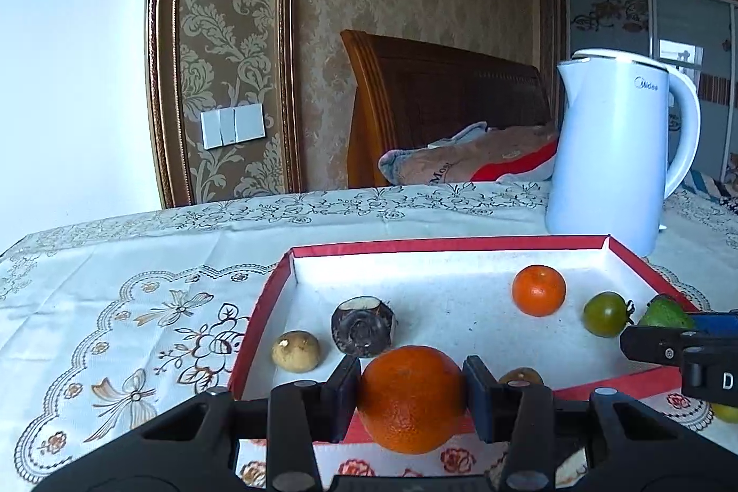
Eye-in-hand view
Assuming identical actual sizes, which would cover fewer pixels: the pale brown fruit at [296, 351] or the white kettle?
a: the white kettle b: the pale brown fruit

a

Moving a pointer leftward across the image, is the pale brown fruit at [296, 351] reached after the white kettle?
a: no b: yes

b

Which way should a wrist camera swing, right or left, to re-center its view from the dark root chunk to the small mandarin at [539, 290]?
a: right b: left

a

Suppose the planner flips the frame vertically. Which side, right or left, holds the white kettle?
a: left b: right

b

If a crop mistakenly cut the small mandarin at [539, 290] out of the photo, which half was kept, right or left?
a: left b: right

a

